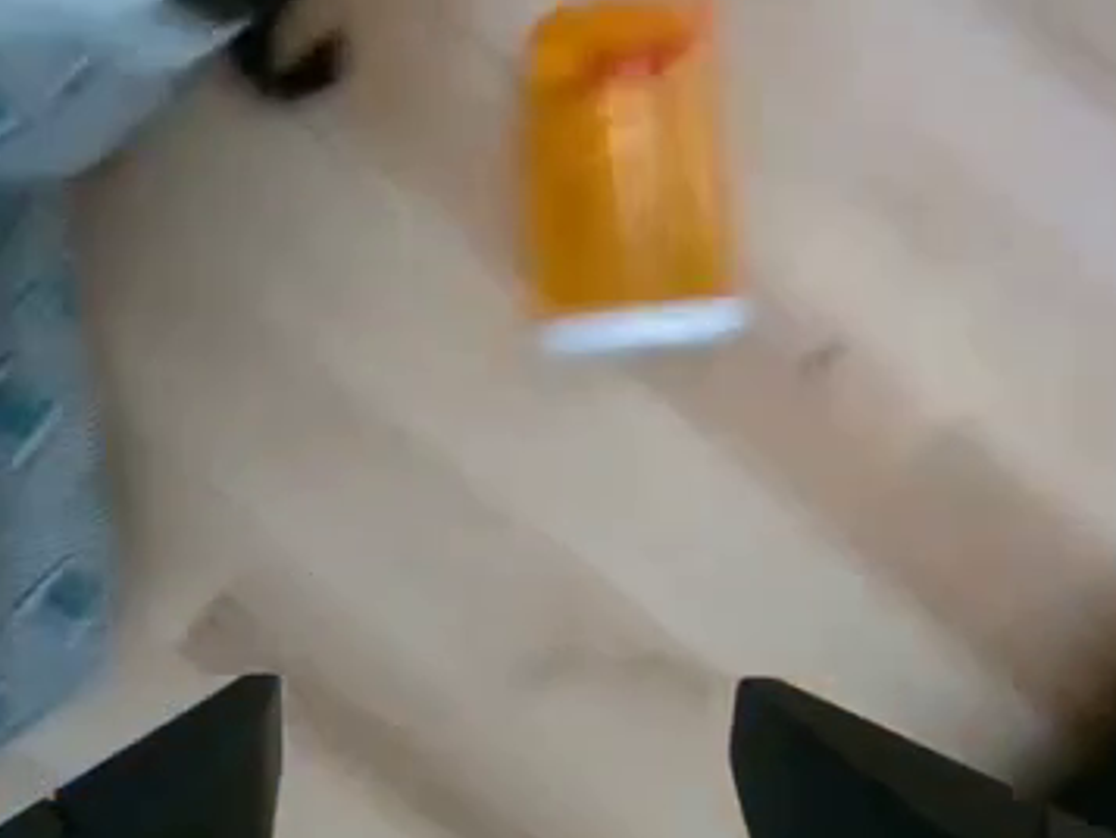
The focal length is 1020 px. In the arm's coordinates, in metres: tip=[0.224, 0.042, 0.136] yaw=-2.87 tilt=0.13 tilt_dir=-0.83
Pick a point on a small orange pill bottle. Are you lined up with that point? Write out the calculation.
Small orange pill bottle: at (639, 282)
Going straight down, the gripper lands at: (493, 470)
Error right in the image: about 0.028 m
Error up in the image: about 0.045 m
Image right, in the arm's axes = (cos(yaw), sin(yaw)) = (cos(-2.87), sin(-2.87)) = (-0.963, -0.268)
Image up, in the arm's axes = (-sin(yaw), cos(yaw)) = (0.268, -0.963)
Move = error right * image right + error up * image up = 0.028 * (-0.963, -0.268) + 0.045 * (0.268, -0.963) = (-0.015, -0.051) m
Goal = tip + move = (0.224, 0.042) + (-0.015, -0.051) = (0.209, -0.009) m
Length of the move = sqrt((-0.015)^2 + (-0.051)^2) = 0.053 m
Lined up (within 0.02 m)? 0.053 >= 0.02, so no
